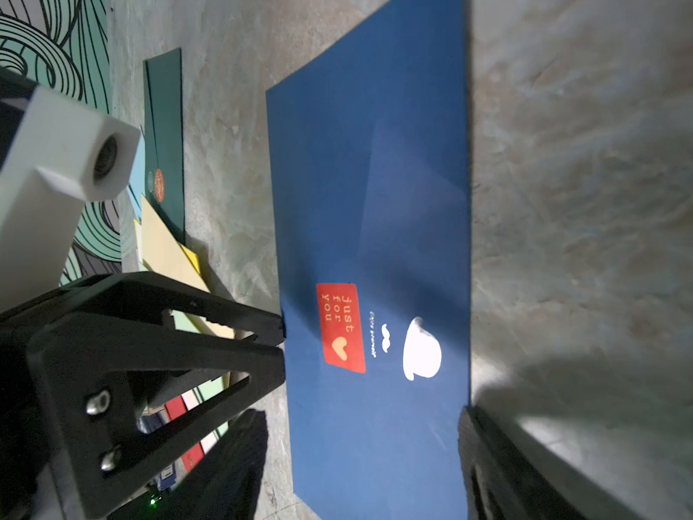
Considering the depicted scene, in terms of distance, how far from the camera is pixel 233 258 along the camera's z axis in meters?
0.20

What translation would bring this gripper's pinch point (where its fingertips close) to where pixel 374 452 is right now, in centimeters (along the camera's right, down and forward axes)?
(0.9, 3.0, 3.4)

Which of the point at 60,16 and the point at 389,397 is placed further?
the point at 60,16

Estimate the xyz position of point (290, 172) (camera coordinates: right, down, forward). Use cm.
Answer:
(-2.8, -4.1, 14.8)

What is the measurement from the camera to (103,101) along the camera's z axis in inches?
18.30

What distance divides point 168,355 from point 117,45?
0.46 metres

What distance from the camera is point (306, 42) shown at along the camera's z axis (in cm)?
12.9

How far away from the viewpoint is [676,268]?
0.190ft

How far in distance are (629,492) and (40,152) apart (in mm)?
204

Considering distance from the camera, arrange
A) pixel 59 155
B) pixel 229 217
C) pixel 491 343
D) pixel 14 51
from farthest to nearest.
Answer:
pixel 14 51 > pixel 229 217 > pixel 59 155 > pixel 491 343

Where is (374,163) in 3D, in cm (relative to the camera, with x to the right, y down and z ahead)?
(1.1, -3.4, 11.0)

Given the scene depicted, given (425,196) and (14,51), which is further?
(14,51)

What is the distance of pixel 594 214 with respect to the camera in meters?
0.07

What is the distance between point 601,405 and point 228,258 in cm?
20.5

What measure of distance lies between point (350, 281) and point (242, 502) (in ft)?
0.25

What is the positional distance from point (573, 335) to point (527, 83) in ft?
0.20

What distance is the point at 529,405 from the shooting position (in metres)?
0.08

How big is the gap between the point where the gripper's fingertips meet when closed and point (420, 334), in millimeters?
35

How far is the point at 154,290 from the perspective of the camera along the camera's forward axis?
0.480ft

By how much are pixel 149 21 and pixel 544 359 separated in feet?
1.25

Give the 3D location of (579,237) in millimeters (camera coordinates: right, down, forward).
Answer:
(56, -5, 68)

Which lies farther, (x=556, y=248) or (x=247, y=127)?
(x=247, y=127)

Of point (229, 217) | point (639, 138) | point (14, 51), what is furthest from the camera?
point (14, 51)

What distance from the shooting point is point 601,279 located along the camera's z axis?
0.218 ft

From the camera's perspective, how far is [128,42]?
0.34 metres

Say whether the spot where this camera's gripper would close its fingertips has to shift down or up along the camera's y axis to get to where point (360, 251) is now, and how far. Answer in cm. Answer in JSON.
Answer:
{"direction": "up", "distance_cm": 5.3}

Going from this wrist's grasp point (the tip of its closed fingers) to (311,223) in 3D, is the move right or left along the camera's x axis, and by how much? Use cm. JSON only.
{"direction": "left", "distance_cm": 2.1}
